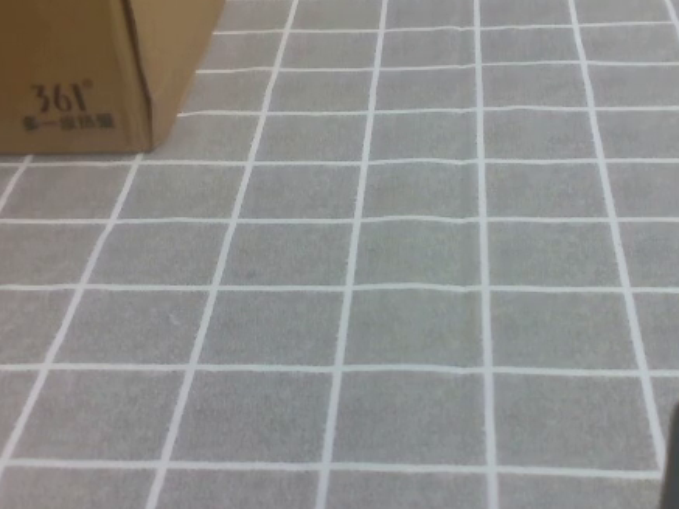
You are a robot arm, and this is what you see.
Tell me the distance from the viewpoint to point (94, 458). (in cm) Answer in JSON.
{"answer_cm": 27.9}
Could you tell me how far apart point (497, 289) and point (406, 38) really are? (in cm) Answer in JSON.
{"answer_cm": 19.0}
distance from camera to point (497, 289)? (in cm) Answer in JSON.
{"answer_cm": 32.4}
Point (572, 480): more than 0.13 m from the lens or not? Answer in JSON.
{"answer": true}
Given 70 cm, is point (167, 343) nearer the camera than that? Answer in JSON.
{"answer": true}
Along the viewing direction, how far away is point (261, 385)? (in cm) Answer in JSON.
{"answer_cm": 29.7}
